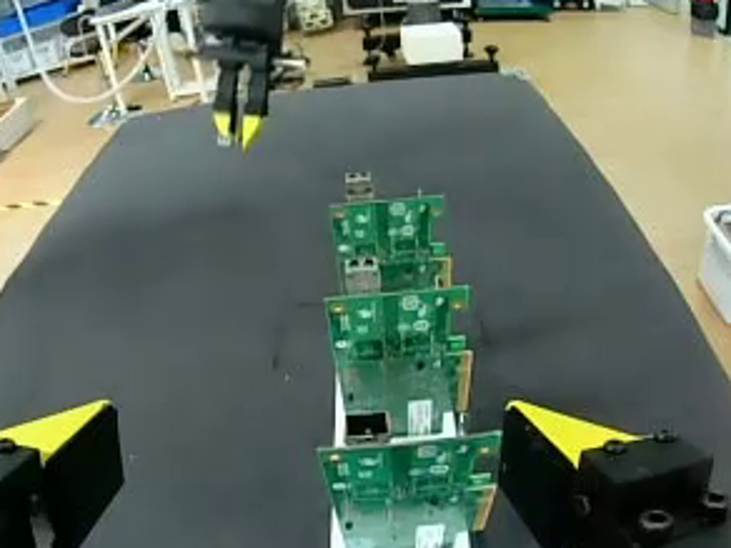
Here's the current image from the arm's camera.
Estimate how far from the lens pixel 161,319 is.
45.2 centimetres
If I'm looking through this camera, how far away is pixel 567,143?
60.3 centimetres
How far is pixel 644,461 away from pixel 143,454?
35.2 centimetres
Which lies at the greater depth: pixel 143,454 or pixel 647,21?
pixel 647,21
